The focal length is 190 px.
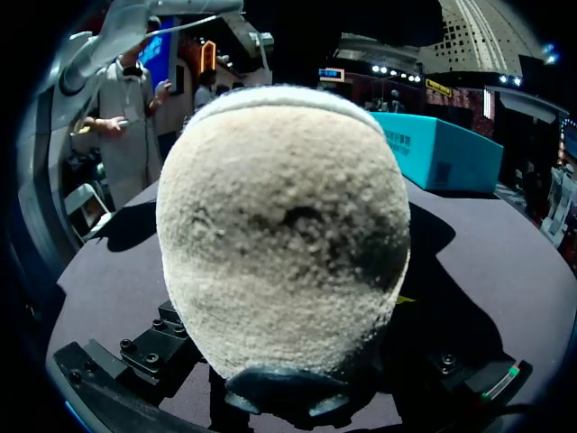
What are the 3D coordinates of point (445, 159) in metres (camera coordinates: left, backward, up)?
(-0.274, -0.269, 0.119)

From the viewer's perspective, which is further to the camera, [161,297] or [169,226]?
[161,297]

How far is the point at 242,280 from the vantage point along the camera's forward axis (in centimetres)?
4.3

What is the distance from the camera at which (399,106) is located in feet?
11.035

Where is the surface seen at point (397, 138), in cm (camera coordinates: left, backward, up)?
(-22.7, -37.8, 19.7)

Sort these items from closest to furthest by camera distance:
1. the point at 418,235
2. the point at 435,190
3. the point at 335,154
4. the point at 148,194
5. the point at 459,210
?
the point at 335,154, the point at 418,235, the point at 459,210, the point at 435,190, the point at 148,194

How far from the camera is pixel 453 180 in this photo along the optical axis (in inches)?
11.53

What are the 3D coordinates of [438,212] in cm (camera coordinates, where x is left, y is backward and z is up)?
(-21.1, -23.7, 1.4)

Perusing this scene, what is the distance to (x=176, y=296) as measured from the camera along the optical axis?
50 millimetres

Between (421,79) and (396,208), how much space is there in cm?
612.3

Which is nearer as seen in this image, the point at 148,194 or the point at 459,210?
the point at 459,210

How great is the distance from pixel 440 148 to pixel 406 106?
17.050 ft

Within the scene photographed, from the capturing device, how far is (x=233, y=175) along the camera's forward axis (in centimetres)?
4.0

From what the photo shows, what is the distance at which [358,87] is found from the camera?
4.162m

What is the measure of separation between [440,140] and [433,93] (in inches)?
226.85

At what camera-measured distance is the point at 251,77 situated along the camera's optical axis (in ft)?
15.401

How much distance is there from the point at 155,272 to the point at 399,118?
0.511 metres

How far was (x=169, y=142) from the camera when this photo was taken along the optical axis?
2.030m

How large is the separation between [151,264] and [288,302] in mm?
193

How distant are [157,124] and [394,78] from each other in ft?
18.434

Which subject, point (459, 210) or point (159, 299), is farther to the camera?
point (459, 210)

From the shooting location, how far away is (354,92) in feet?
14.030

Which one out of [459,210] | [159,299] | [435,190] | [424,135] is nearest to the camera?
[159,299]
